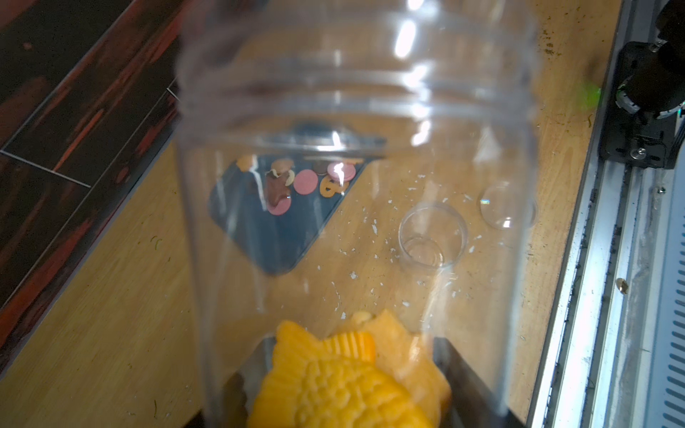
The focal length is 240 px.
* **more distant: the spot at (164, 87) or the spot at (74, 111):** spot at (164, 87)
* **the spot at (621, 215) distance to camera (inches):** 12
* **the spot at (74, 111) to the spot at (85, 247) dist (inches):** 9
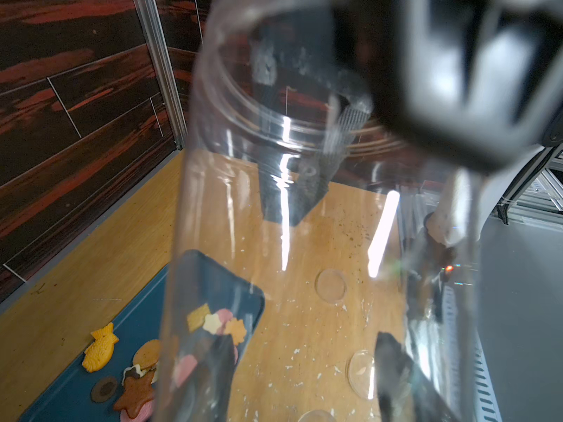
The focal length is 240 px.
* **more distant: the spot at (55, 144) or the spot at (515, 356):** spot at (55, 144)
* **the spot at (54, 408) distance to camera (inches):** 14
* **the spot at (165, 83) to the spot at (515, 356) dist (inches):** 40
